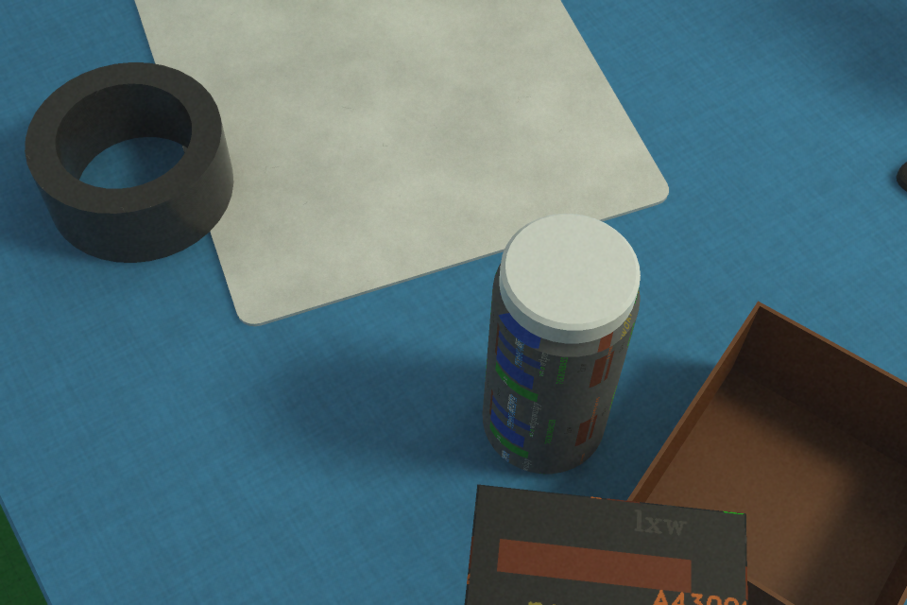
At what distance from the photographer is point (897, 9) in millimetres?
805

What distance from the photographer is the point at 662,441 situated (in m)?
0.634

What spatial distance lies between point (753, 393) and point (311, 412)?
0.783 feet

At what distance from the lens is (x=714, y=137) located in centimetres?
74.4

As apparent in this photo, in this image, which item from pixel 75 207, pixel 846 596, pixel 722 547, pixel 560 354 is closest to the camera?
pixel 722 547

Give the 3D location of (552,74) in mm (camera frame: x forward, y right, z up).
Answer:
(766, 63, 146)

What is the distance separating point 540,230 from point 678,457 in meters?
0.173

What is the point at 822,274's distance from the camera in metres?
0.692

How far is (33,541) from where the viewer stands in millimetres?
600

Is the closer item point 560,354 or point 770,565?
point 560,354

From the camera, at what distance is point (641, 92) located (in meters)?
0.763

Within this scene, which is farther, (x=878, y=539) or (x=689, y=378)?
(x=689, y=378)

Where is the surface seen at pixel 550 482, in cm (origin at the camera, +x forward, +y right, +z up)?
(62.1, 5.0, -9.3)

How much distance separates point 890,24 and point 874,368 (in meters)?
0.318

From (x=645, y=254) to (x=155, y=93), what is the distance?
301mm

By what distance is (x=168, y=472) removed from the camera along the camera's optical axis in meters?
0.621

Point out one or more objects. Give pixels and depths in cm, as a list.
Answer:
- jar (557,340): 50.6 cm

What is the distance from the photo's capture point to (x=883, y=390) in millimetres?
590
